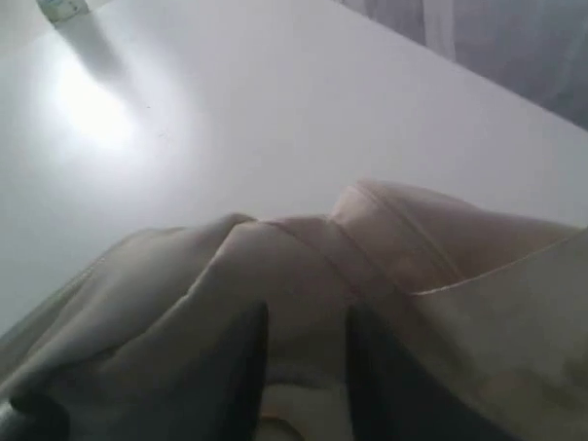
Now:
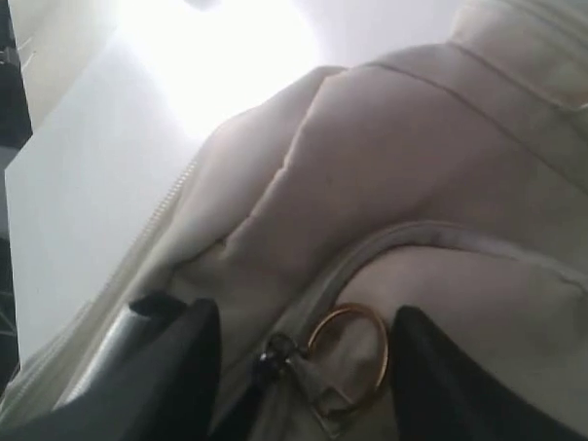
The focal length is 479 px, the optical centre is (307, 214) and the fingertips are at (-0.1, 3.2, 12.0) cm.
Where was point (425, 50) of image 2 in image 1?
[314, 222]
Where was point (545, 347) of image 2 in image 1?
out of view
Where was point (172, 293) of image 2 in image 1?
[49, 394]
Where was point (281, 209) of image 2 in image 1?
[175, 331]
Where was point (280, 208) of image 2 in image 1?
[174, 330]
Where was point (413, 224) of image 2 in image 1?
[287, 365]
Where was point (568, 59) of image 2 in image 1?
[407, 255]
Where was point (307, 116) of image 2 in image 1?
[215, 255]
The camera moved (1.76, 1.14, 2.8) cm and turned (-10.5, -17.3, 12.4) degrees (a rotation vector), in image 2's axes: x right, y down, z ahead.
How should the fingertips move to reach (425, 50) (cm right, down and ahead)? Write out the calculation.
Match in image 1: (314, 222)
Lens distortion: small
With the camera's turn undone = (314, 222) rotated by (10.5, 17.3, -12.4) degrees = (456, 113)
Disparity in y = 113 − 50 = 63 px
Pixels from centre = 113 − 214 = -101 px
Depth = (focal length × move down − pixels from centre × move ahead) / disparity = (479 × 1.14 − (-101) × 2.8) / 63 = (546.06 − (-282.8)) / 63 = 828.86 / 63 = 13.2 cm
Right of the camera = (x − centre x) × depth / focal length = (425 − 307) × 13.2 / 479 = 3.3 cm
Down from the camera = (y − centre y) × depth / focal length = (50 − 214) × 13.2 / 479 = -4.5 cm
Offset = (right, down, depth) − fingertips = (3.3, -4.5, 13.2) − (-0.1, 3.2, 12.0) = (3.4, -7.7, 1.2) cm
Between the fingers? no
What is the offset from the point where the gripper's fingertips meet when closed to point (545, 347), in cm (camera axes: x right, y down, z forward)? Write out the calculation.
Match in image 1: out of view, so can't triangulate
Depth by eye ≈ 11.1 cm
Right of the camera = (x − centre x) × depth / focal length = (545 − 307) × 11.1 / 479 = 5.5 cm
Down from the camera = (y − centre y) × depth / focal length = (347 − 214) × 11.1 / 479 = 3.1 cm
Offset = (right, down, depth) − fingertips = (5.5, 3.1, 11.1) − (-0.1, 3.2, 12.0) = (5.6, -0.1, -0.9) cm
Between the fingers? no
